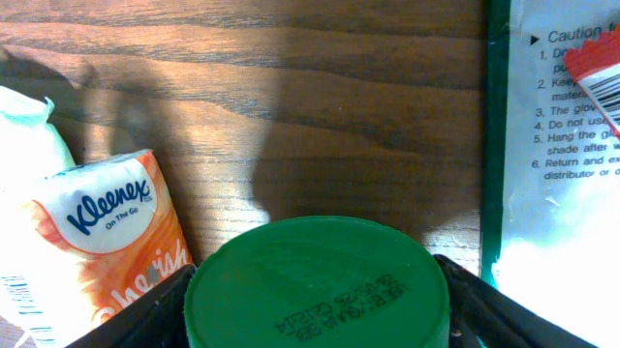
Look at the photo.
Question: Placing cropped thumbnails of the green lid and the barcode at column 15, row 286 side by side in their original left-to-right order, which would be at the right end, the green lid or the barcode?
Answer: The green lid

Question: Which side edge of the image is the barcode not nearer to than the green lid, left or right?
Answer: Right

